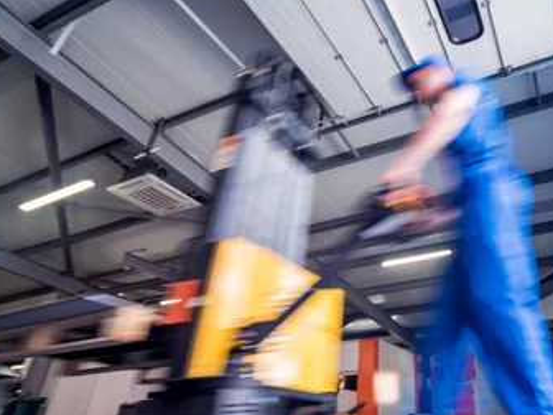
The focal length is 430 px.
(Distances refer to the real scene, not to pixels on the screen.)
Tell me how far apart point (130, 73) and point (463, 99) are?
4.11 meters

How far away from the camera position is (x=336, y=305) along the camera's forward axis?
2754mm

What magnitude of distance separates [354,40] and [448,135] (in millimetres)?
2350

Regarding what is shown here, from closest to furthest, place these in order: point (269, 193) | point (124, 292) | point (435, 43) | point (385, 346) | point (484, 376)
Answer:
1. point (484, 376)
2. point (269, 193)
3. point (435, 43)
4. point (385, 346)
5. point (124, 292)

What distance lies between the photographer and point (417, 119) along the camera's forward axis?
4.74 m

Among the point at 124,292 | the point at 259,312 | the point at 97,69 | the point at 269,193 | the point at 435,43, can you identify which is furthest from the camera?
the point at 124,292

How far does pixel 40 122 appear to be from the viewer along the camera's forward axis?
604cm

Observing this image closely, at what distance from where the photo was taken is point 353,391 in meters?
9.28

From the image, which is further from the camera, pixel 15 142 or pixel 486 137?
pixel 15 142

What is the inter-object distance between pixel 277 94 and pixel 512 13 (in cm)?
201

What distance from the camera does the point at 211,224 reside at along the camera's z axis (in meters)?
2.37

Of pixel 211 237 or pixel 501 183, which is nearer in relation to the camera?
pixel 501 183

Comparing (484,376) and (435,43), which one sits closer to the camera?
(484,376)

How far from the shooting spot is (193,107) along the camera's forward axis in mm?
5249

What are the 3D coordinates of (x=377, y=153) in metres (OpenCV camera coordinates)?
(1.31, -0.68, 5.33)

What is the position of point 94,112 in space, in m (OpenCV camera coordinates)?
(-1.88, -1.01, 4.98)

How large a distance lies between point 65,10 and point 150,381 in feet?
12.2

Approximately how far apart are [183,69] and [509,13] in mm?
3224

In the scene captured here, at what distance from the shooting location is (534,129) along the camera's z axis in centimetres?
492

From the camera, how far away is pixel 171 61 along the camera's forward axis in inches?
186

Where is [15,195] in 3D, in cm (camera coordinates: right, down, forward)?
(-390, -18, 732)

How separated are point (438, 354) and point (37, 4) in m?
4.58

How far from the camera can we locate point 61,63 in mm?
4690
